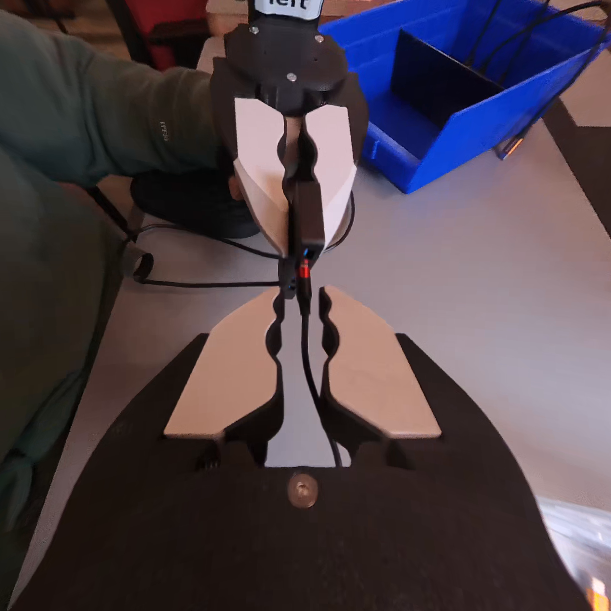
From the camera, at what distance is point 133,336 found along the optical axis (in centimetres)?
25.5

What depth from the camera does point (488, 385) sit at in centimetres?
24.1

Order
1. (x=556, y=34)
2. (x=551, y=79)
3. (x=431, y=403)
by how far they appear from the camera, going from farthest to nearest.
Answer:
(x=556, y=34) → (x=551, y=79) → (x=431, y=403)

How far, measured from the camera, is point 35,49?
0.792 ft

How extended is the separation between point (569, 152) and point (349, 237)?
0.358m

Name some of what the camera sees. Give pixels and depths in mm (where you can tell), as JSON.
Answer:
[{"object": "hub", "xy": [308, 217], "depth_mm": 116}, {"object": "loose black cable", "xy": [207, 285]}, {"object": "blue bin", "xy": [481, 136], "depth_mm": 314}, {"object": "black USB cable", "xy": [306, 359]}, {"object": "red-ringed plug", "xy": [304, 273], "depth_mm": 127}]

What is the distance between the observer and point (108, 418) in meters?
0.224

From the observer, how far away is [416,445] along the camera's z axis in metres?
0.061

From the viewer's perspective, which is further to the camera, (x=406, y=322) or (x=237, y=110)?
(x=406, y=322)

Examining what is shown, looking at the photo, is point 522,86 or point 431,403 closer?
point 431,403

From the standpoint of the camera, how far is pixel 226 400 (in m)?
0.071

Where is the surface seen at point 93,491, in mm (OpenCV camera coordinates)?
(-42, 37, 52)

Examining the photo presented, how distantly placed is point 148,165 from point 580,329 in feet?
1.633

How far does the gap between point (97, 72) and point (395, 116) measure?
14.86 inches

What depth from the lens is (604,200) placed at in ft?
1.110

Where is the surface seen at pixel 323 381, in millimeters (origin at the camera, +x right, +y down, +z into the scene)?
(5, 23, 79)

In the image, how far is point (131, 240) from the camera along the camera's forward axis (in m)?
0.305

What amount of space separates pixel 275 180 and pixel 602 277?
377mm
